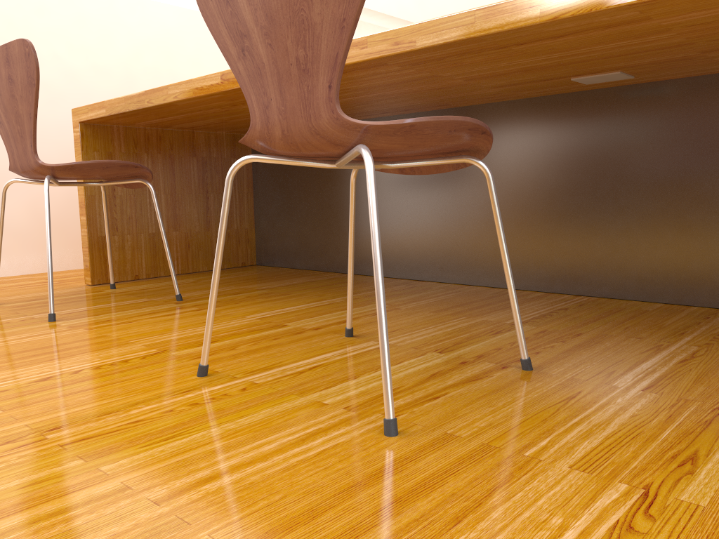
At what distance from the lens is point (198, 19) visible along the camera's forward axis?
3066 mm

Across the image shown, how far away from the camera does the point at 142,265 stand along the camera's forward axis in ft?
7.55

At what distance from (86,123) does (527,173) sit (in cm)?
146

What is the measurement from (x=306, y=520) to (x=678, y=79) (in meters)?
1.43

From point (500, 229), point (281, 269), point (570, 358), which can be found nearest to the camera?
point (500, 229)

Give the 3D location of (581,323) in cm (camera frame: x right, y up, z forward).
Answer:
(49, -12, 138)

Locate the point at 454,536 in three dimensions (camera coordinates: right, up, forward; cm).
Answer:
(8, -23, 54)

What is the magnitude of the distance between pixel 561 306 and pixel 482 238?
0.41 m

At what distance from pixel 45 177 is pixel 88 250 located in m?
0.53

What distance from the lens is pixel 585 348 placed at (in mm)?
1166

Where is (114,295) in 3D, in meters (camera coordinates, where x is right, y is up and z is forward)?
(-0.77, -0.08, 1.95)

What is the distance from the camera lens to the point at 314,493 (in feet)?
2.05

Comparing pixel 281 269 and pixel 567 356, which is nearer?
pixel 567 356

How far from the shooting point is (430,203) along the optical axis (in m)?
2.05

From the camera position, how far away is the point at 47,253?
1.56 meters

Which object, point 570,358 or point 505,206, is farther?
point 505,206

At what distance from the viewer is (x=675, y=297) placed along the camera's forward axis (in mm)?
1572

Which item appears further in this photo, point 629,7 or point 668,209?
point 668,209

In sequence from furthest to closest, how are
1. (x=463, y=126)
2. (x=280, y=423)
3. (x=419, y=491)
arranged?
(x=463, y=126), (x=280, y=423), (x=419, y=491)

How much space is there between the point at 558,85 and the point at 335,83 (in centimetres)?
95

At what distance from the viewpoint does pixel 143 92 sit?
5.91 feet

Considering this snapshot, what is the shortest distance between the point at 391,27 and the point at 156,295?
10.5ft

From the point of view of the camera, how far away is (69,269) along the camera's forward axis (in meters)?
2.68
